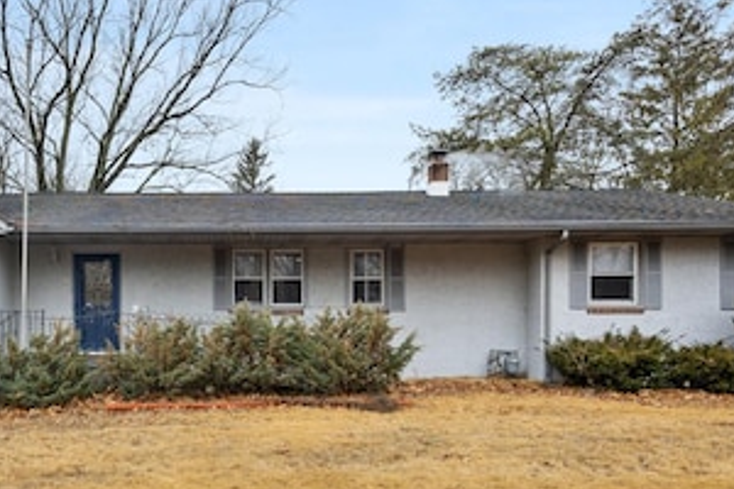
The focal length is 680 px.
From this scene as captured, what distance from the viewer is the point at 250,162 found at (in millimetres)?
29951

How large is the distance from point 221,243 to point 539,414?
6.53 metres

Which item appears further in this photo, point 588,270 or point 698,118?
point 698,118

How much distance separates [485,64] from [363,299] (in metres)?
16.5

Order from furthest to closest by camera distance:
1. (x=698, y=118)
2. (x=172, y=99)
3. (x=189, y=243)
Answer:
(x=172, y=99)
(x=698, y=118)
(x=189, y=243)

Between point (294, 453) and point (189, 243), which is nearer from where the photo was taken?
point (294, 453)

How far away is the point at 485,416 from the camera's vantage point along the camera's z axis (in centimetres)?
909

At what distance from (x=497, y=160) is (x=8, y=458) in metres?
24.2

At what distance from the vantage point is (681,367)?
12.6 metres

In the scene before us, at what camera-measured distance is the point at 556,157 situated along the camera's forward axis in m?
27.7

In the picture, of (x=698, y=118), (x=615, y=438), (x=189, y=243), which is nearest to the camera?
(x=615, y=438)

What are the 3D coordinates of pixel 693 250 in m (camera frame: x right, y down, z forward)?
(5.62, 0.25, 14.05)

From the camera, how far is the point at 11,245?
11894 mm

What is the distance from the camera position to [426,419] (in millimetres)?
8734

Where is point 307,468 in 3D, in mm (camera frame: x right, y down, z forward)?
(-525, 1954, 5807)

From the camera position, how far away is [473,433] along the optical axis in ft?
25.6

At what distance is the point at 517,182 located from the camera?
92.2 feet

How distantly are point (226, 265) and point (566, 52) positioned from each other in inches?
715

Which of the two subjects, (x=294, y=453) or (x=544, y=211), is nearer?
(x=294, y=453)

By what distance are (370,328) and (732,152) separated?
9.33m

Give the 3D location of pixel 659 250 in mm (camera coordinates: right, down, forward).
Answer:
(5033, 242, 13946)

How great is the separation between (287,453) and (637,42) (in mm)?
22887

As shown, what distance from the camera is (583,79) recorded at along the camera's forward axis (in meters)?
27.2
